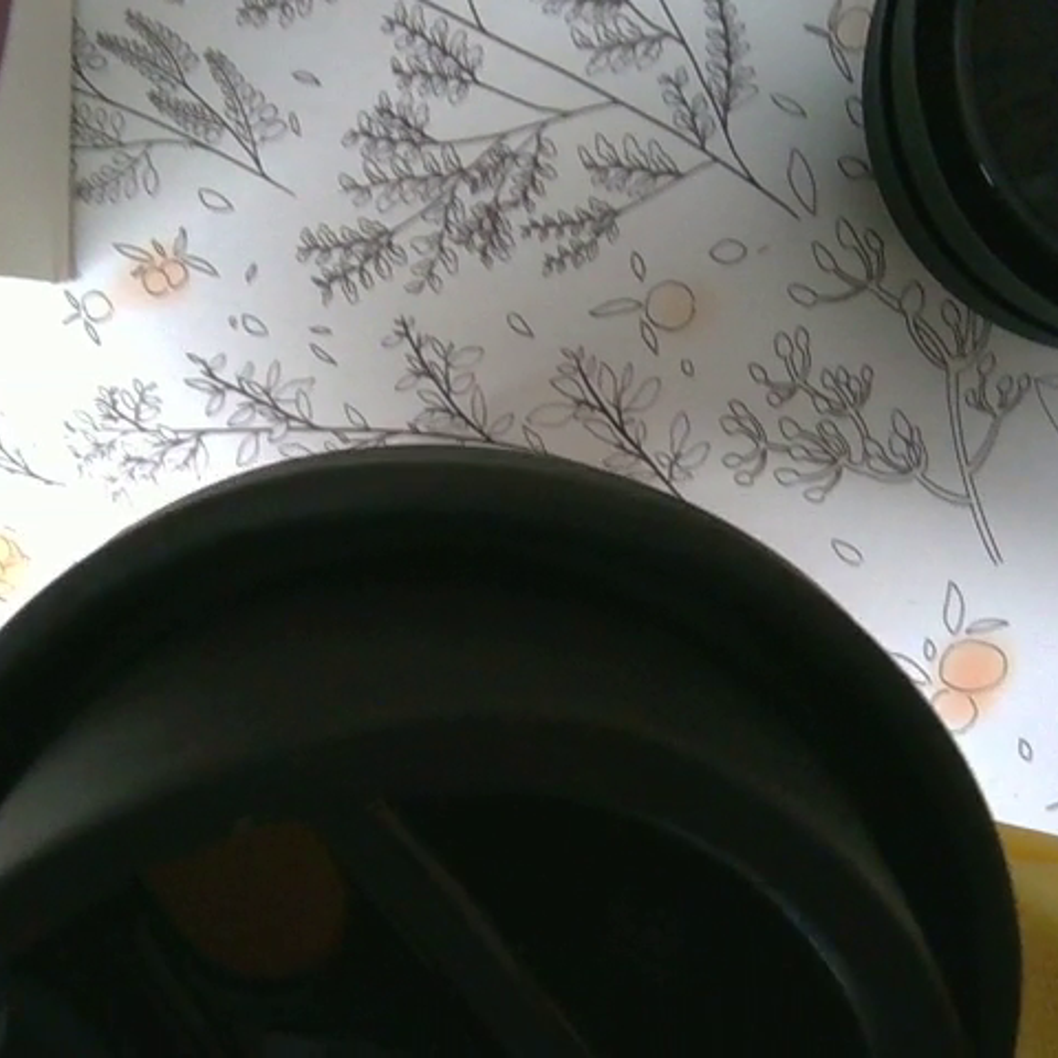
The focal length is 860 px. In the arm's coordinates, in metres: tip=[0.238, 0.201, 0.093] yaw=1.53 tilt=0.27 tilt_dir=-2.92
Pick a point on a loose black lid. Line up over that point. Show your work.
Loose black lid: pixel (1026, 155)
Spot straight below the gripper: (468, 631)
Offset right in the image ~ 0.090 m
Offset up in the image ~ 0.085 m
Image right, in the arm's axes = (cos(yaw), sin(yaw)) = (cos(1.53), sin(1.53)) = (0.041, 0.999)
Image up, in the arm's axes = (-sin(yaw), cos(yaw)) = (-0.999, 0.041)
Move = offset right * image right + offset up * image up = 0.090 * (0.041, 0.999) + 0.085 * (-0.999, 0.041) = (-0.081, 0.093) m
Goal = tip + move = (0.238, 0.201) + (-0.081, 0.093) = (0.157, 0.294) m
Length of the move = sqrt((-0.081)**2 + 0.093**2) = 0.123 m
Lined up to begin with (within 0.02 m)? 0.123 >= 0.02, so no
